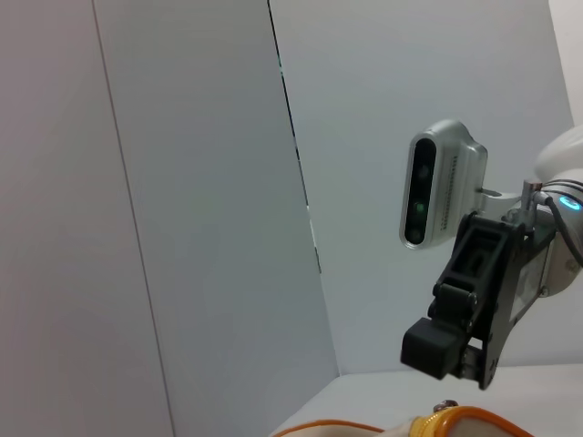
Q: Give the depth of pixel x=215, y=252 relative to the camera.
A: 68.7 cm or so.
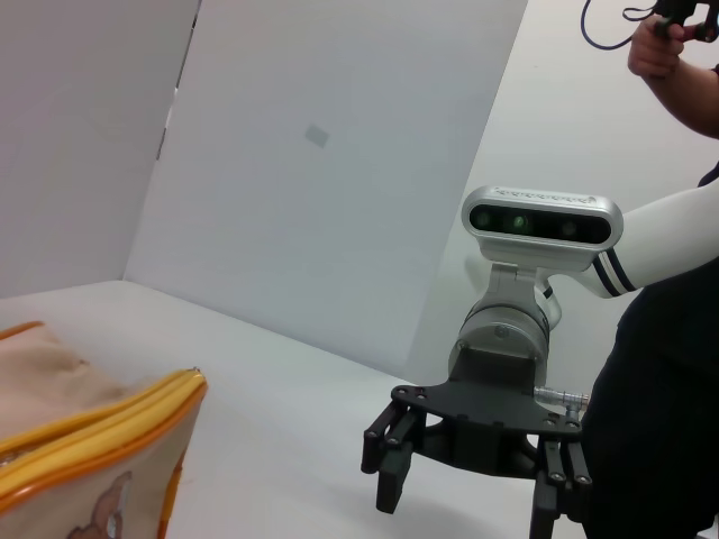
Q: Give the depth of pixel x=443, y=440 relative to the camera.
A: 37.2 cm or so.
